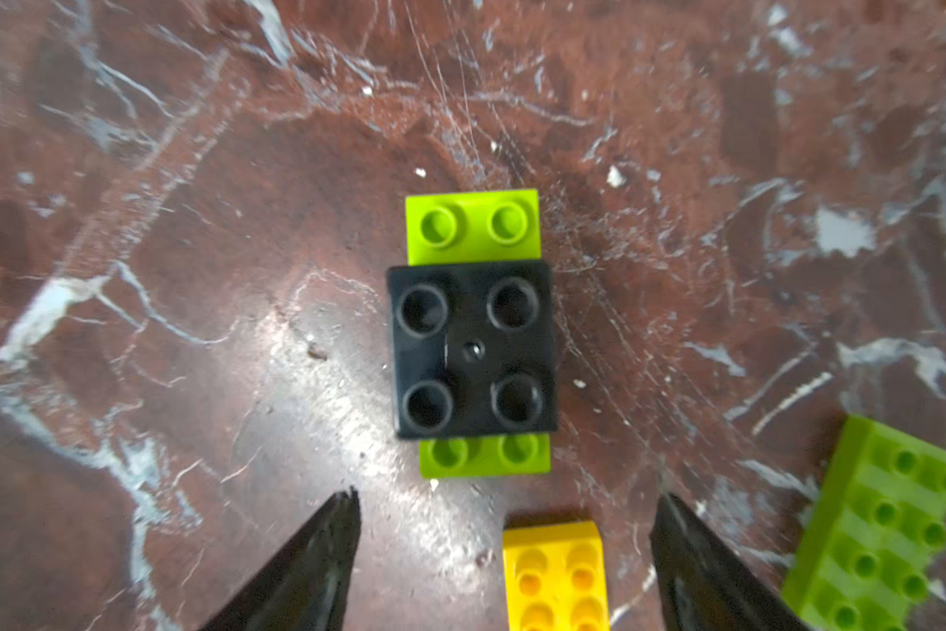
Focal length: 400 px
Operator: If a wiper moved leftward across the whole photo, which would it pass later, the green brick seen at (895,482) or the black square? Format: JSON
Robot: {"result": "the black square"}
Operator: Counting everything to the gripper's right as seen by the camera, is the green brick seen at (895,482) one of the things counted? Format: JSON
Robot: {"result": "yes"}
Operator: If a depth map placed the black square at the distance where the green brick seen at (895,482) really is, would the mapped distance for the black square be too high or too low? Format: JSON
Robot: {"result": "too high"}
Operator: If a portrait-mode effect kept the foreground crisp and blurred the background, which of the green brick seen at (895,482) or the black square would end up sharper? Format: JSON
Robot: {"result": "the black square"}
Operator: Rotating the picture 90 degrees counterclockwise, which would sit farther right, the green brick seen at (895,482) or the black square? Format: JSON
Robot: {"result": "the green brick"}
